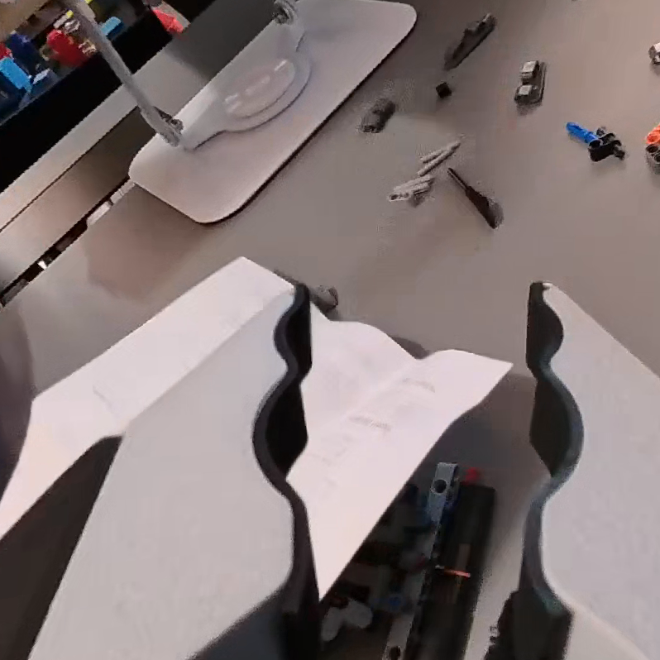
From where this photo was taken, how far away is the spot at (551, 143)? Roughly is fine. 35 centimetres
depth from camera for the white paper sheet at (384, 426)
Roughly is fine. 25 centimetres
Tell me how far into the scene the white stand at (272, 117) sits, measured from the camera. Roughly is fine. 51 centimetres
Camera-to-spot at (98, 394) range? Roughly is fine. 34 centimetres
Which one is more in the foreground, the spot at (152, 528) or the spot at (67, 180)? the spot at (152, 528)
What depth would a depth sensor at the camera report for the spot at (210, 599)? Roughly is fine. 7 centimetres
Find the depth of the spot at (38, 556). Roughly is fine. 8 centimetres
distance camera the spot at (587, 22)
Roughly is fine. 40 centimetres
